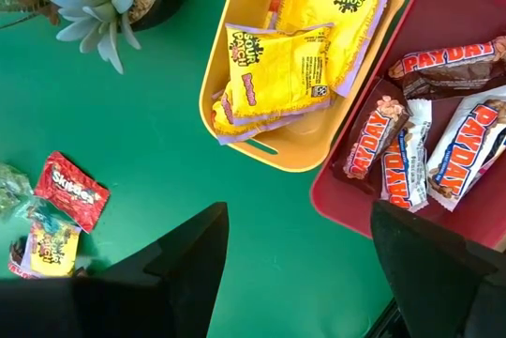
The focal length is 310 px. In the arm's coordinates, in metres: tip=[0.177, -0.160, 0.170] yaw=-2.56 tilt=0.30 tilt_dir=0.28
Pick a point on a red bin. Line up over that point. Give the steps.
Red bin: at (470, 223)
Where the gripper would land: (329, 152)
Error right in the image ≈ 0.106 m
Error up in the image ≈ -0.053 m
Image right, in the arm's axes = (cos(yaw), sin(yaw)) = (cos(-2.56), sin(-2.56)) = (-0.836, -0.549)
Image up, in the arm's axes = (-sin(yaw), cos(yaw)) = (0.549, -0.836)
Move = error right · image right + error up · image up = 0.106 · (-0.836, -0.549) + (-0.053) · (0.549, -0.836) = (-0.118, -0.014) m
Goal = tip + move = (0.177, -0.160) + (-0.118, -0.014) = (0.059, -0.174) m
Length of the move = √((-0.118)² + (-0.014)²) = 0.119 m
Lined up already (within 0.02 m)? 0.119 ≥ 0.02, so no
